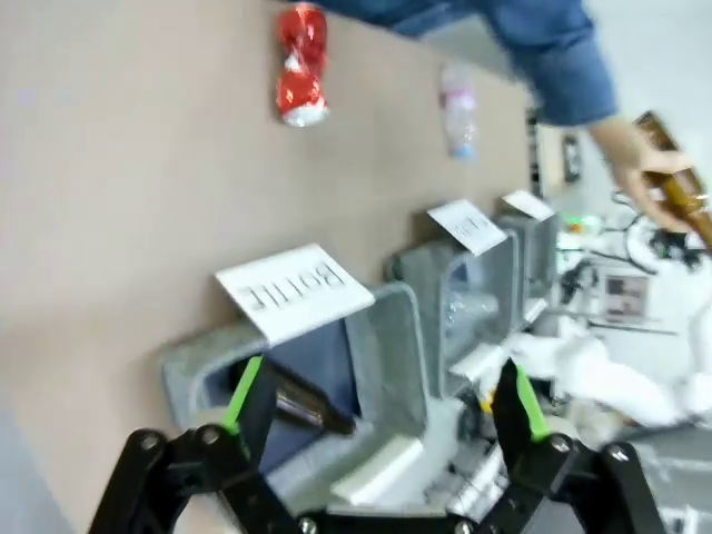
Looking at the spot at pixel (120, 285) and the red can at (303, 65), the camera sits closer to the spot at pixel (120, 285).
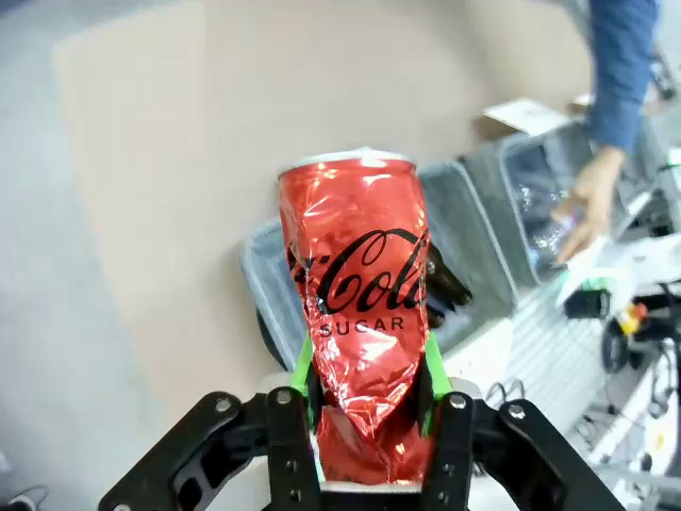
Looking at the desk at (192, 181) and the red can at (359, 340), the camera sits closer to the red can.
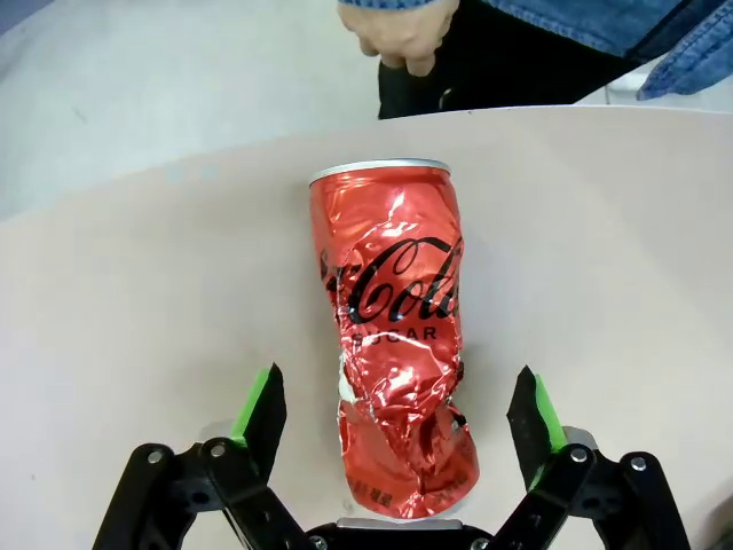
Looking at the spot at pixel (127, 435) and the red can at (395, 332), the camera sits closer to the red can at (395, 332).
